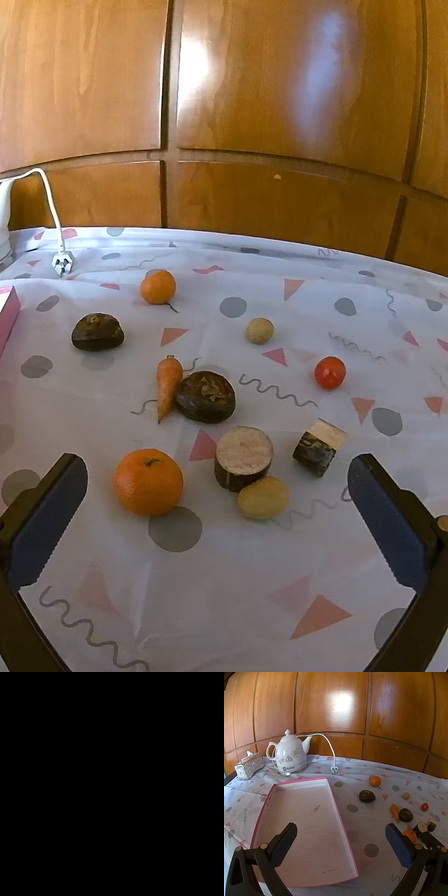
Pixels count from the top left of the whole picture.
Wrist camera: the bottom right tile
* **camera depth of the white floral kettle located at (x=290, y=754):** 392 mm
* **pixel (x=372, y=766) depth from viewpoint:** 507 mm
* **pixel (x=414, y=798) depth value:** 312 mm
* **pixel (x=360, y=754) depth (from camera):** 517 mm
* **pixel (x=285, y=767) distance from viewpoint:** 413 mm
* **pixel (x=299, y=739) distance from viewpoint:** 424 mm
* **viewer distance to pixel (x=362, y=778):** 389 mm
